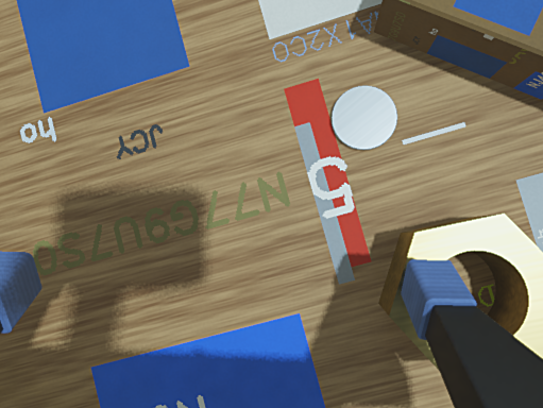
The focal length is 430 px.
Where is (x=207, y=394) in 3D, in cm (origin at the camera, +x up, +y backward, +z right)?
(-5.9, -13.3, -2.0)

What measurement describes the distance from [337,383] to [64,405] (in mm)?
88

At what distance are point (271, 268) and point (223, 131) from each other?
4.6 cm

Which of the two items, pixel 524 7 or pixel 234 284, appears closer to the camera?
pixel 524 7

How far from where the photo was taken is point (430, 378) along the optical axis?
12.5cm

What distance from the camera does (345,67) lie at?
13.4 centimetres

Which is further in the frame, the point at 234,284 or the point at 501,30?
the point at 234,284

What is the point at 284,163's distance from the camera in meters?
0.135

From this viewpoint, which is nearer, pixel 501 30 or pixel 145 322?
pixel 501 30

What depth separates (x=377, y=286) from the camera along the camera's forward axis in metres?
0.129

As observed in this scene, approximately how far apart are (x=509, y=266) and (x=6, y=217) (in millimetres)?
154

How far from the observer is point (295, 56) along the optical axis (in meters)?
0.136

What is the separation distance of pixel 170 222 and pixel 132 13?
7.0cm

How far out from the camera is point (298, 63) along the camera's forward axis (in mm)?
136

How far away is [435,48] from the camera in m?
0.126

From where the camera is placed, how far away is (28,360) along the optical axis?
14.0 cm

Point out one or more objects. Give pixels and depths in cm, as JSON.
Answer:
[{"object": "nut", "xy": [509, 265], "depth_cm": 10.9}, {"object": "coin", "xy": [363, 118], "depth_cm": 13.1}]

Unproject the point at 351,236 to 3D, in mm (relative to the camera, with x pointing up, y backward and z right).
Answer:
(-10, -131, 24)
